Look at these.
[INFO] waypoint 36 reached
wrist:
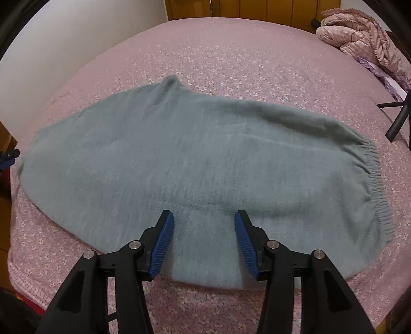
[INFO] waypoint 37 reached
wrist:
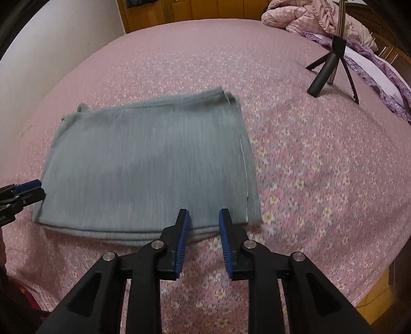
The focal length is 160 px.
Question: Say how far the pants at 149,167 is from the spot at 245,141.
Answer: About 9.3 centimetres.

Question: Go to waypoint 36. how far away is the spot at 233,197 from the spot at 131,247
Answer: About 8.1 centimetres.

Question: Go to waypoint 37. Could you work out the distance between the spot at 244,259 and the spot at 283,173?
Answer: About 10.5 centimetres.

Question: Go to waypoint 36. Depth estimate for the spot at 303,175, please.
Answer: About 12.4 centimetres.

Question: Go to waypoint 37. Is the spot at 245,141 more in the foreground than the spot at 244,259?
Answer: No.

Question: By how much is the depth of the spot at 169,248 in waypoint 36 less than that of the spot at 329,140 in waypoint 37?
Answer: 5.5 centimetres.

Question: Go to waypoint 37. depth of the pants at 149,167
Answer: About 14.4 centimetres.

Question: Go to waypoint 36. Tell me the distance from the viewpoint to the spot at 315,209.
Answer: About 10.9 centimetres.

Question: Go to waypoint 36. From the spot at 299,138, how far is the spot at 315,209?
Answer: About 7.2 centimetres.

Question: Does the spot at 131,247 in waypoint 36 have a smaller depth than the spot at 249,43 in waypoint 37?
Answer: Yes.

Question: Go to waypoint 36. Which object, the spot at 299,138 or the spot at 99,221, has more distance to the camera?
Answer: The spot at 299,138.

